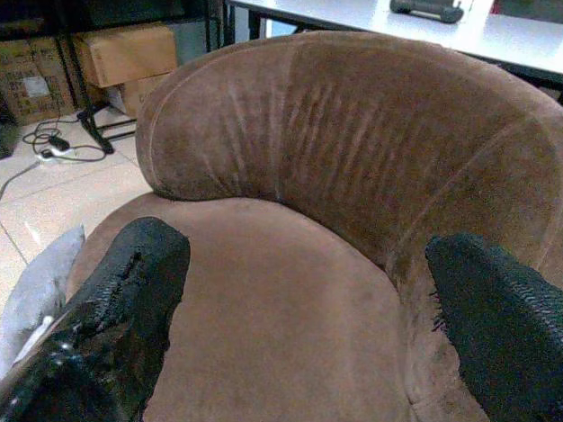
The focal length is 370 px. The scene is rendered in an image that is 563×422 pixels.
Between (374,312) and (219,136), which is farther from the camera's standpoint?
(219,136)

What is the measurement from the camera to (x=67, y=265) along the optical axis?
69.5cm

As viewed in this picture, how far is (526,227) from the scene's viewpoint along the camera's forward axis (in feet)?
1.375

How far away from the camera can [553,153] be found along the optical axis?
460 millimetres

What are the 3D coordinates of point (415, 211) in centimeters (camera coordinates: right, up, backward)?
(22.0, -0.2, -60.4)

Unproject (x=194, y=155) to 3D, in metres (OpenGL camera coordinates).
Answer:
(-0.184, 0.118, -0.780)

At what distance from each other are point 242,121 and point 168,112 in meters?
0.151

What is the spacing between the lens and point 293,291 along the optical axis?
60.7 cm

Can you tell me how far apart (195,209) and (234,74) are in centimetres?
29.5

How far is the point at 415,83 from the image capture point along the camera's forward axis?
630 mm

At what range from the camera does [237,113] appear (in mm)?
771

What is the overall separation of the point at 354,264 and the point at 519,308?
0.636 metres

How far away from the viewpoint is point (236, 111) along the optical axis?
76.9cm

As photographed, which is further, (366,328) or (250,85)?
(250,85)

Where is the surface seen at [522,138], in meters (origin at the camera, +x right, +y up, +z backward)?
(0.326, 0.099, -0.495)

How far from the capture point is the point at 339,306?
0.599 metres

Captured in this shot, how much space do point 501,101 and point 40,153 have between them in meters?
1.746

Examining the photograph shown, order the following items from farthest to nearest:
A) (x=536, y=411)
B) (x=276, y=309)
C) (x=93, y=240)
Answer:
(x=93, y=240), (x=276, y=309), (x=536, y=411)

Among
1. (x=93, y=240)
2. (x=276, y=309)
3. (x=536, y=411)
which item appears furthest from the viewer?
(x=93, y=240)

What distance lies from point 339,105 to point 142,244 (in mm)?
672

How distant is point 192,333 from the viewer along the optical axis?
525mm

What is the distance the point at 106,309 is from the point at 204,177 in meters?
0.762

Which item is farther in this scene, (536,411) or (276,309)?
(276,309)
